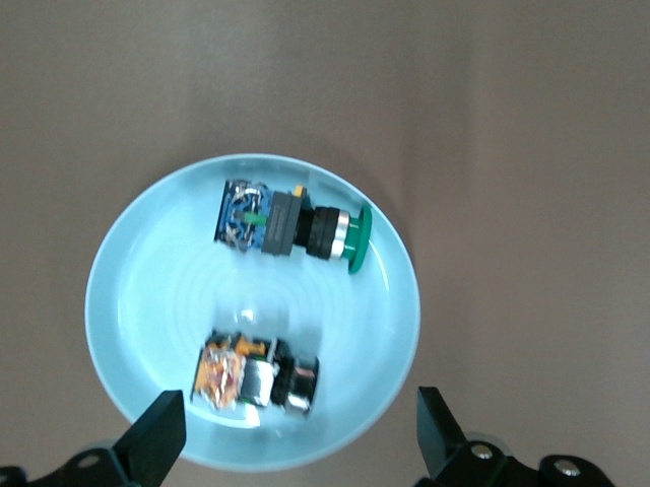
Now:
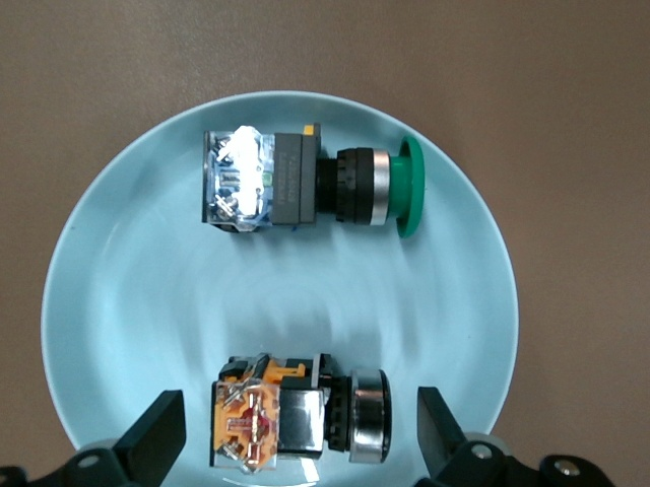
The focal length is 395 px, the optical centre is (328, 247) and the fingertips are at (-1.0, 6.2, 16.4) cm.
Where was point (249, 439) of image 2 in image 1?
[218, 388]
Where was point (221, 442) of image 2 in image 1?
[200, 386]
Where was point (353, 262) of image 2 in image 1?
[313, 280]
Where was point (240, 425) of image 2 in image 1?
[214, 378]
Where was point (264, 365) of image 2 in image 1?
[237, 340]
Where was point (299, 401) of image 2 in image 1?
[256, 368]
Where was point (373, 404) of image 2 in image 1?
[305, 379]
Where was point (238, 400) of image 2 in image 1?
[216, 361]
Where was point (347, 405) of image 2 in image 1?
[288, 377]
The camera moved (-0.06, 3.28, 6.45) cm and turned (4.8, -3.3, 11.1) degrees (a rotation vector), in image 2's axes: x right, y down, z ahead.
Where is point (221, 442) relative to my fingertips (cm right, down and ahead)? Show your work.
In image 1: (200, 386)
Lens distortion: small
Corrected for the turn = (200, 386) rotated by (-4.8, 3.3, -11.1) degrees = (253, 442)
Disparity in x = 253 - 221 = 32 px
Pixels from centre = 253 - 328 = -75 px
Depth = (focal length × move right - pixels from centre × move ahead) / disparity = (395 × (-0.06) - (-75) × 6.45) / 32 = (-23.7 - (-483.75)) / 32 = 460.05 / 32 = 14.4 cm
Right of the camera = (x - centre x) × depth / focal length = (221 - 328) × 14.4 / 395 = -3.9 cm
Down from the camera = (y - centre y) × depth / focal length = (442 - 247) × 14.4 / 395 = 7.1 cm
Offset = (right, down, depth) - fingertips = (-3.9, 7.1, 14.4) - (-1.0, 6.2, 16.4) = (-2.9, 0.9, -2.0) cm
If I closed now, would that point be between the fingertips? maybe
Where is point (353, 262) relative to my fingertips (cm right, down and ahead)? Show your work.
In image 1: (313, 280)
Lens distortion: small
Corrected for the turn = (313, 280) rotated by (-4.8, 3.3, -11.1) degrees = (346, 314)
Disparity in y = 314 - 262 = 52 px
Pixels from centre = 314 - 247 = 67 px
Depth = (focal length × move down - pixels from centre × move ahead) / disparity = (395 × 3.28 - 67 × 6.45) / 52 = (1295.6 - 432.15) / 52 = 863.45 / 52 = 16.6 cm
Right of the camera = (x - centre x) × depth / focal length = (353 - 328) × 16.6 / 395 = 1.1 cm
Down from the camera = (y - centre y) × depth / focal length = (262 - 247) × 16.6 / 395 = 0.6 cm
Offset = (right, down, depth) - fingertips = (1.1, 0.6, 16.6) - (-1.0, 6.2, 16.4) = (2.1, -5.6, 0.2) cm
If I closed now, would that point be between the fingertips? no
